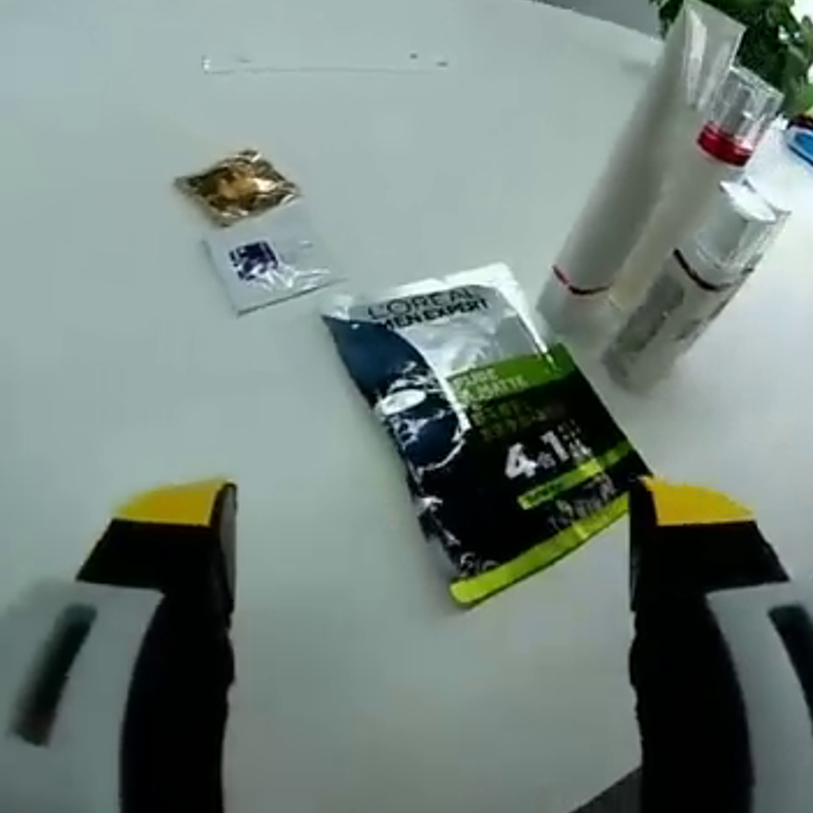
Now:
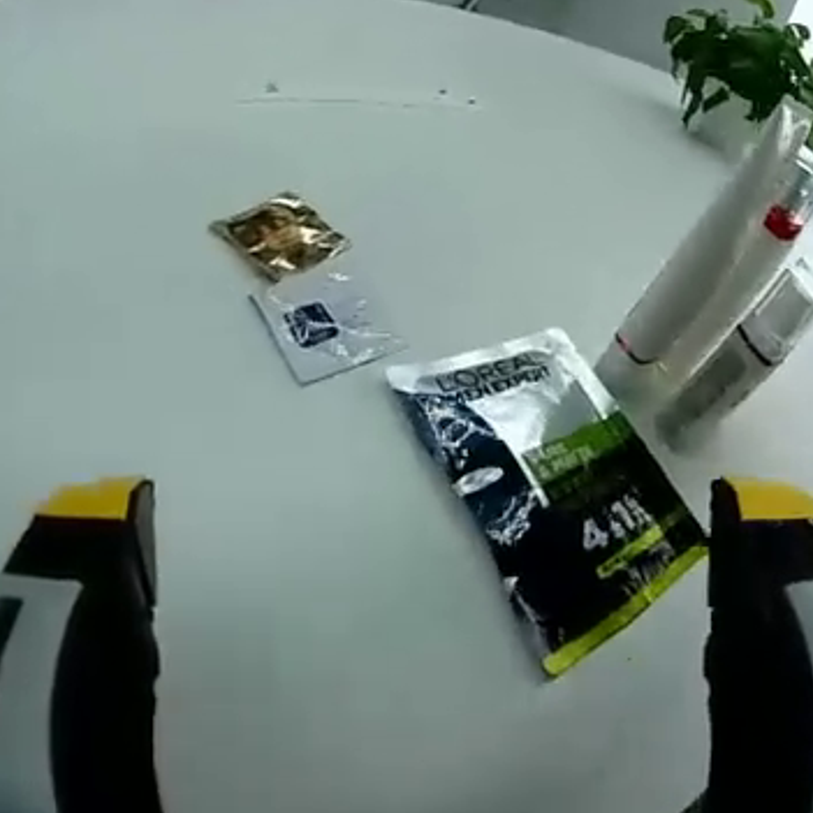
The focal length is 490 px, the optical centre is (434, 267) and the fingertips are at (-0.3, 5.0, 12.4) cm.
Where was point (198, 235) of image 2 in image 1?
[160, 190]
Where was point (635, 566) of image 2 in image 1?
[566, 499]
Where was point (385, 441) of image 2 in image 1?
[313, 366]
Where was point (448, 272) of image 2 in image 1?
[395, 214]
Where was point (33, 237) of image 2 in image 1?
[15, 206]
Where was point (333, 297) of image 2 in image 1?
[278, 237]
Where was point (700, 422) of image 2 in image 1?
[645, 356]
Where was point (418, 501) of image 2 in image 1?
[339, 424]
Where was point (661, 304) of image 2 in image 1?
[591, 227]
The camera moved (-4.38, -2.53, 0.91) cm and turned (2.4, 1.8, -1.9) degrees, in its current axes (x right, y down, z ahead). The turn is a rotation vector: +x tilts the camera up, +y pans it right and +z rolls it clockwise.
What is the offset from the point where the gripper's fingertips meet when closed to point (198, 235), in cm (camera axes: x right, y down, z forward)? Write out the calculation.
Match in image 1: (160, 190)
Lens distortion: too large to triangulate
Depth ~ 26.6 cm
Right of the camera ~ -14.0 cm
Down from the camera ~ -1.9 cm
Offset = (right, down, depth) - fingertips = (-14.0, -1.9, 26.6) - (-0.3, 5.0, 12.4) = (-13.7, -6.9, 14.2) cm
Between the fingers? no
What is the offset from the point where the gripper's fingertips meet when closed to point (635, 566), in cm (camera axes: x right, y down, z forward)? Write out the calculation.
Match in image 1: (566, 499)
Lens distortion: too large to triangulate
Depth ~ 18.2 cm
Right of the camera ~ 9.3 cm
Down from the camera ~ 13.9 cm
Offset = (right, down, depth) - fingertips = (9.3, 13.9, 18.2) - (-0.3, 5.0, 12.4) = (9.6, 8.9, 5.8) cm
Between the fingers? no
